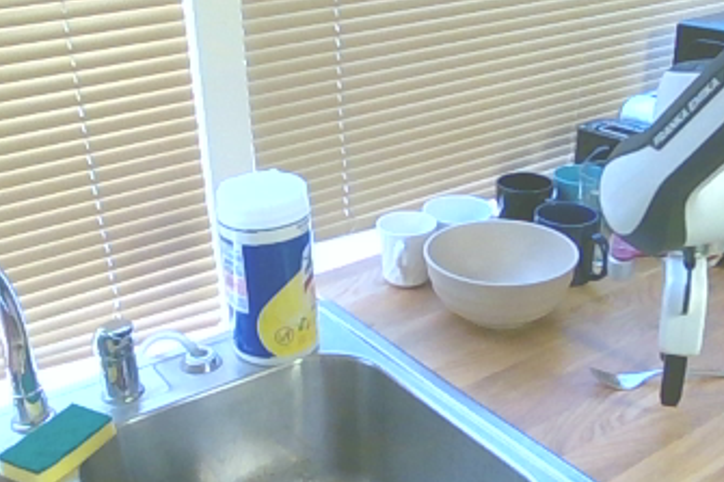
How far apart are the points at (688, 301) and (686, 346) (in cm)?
5.0
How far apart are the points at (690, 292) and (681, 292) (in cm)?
0.8
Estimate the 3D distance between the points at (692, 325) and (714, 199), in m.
0.156
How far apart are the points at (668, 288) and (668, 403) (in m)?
0.165
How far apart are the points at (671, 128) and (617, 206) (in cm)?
8.7
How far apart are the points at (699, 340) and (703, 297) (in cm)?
4.2
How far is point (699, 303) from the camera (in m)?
0.767
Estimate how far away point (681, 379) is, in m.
0.851
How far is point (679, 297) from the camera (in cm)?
77.2
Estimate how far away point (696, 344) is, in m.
0.779
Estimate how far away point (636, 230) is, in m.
0.682
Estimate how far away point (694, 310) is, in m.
0.769
